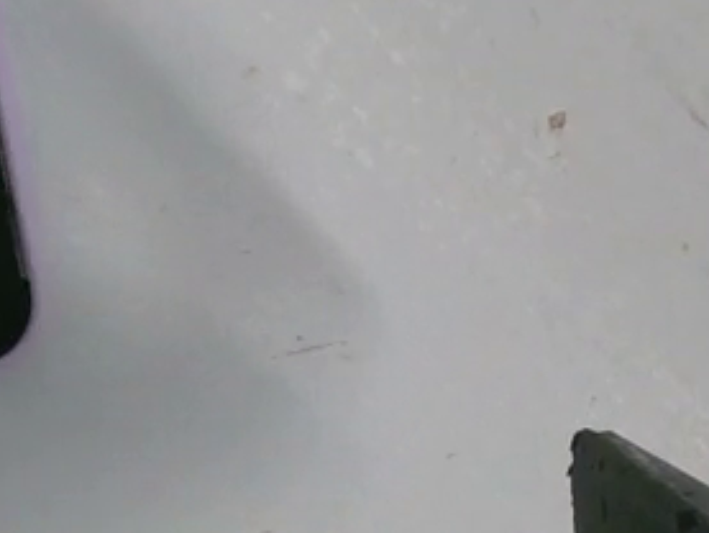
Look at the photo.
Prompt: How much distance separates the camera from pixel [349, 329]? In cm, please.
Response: 19.9

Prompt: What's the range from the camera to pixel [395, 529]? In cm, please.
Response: 21.3

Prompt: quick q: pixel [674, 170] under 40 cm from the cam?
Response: yes

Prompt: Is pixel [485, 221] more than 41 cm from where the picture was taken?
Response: no

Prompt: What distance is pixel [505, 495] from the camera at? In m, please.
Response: 0.223

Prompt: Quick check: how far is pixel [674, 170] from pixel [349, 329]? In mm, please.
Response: 82

